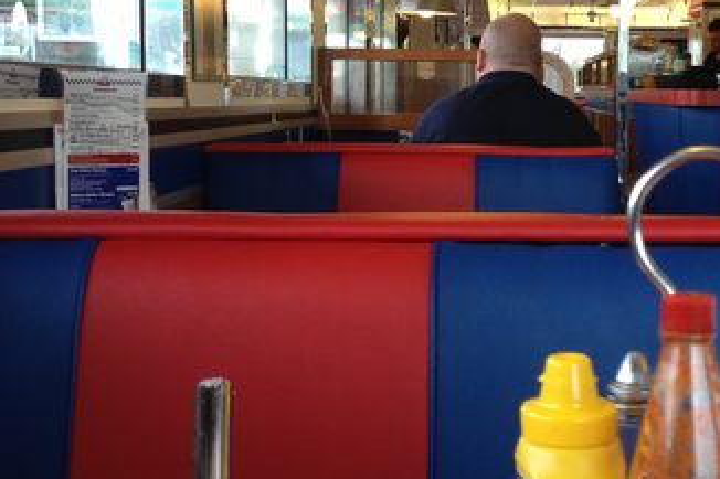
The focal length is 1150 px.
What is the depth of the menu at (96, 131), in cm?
274.8
